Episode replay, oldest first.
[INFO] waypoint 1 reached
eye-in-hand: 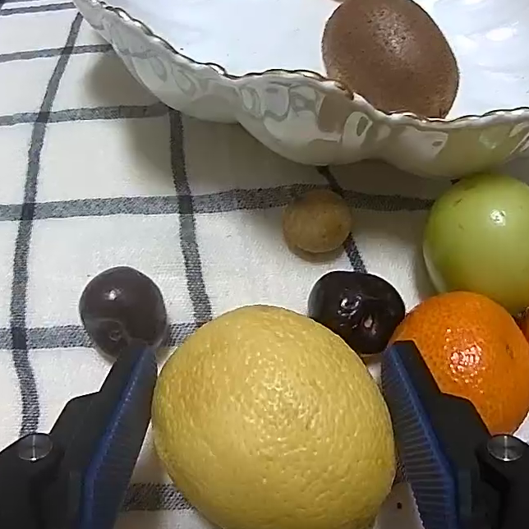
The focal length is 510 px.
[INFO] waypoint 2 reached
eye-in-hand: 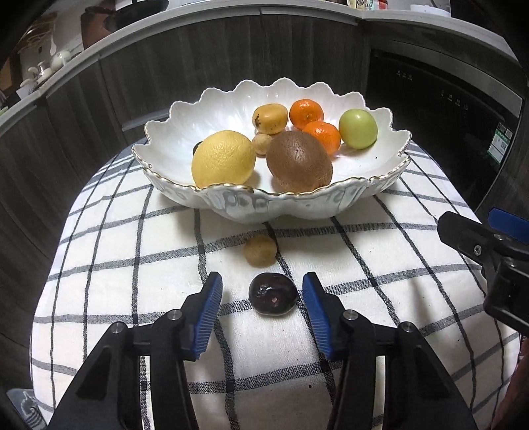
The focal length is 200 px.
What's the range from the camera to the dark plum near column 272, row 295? Maybe 11.1cm.
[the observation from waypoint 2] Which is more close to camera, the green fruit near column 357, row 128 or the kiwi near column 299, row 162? The kiwi is in front.
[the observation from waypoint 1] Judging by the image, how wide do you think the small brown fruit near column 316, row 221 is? I'd put it at 2.5cm.
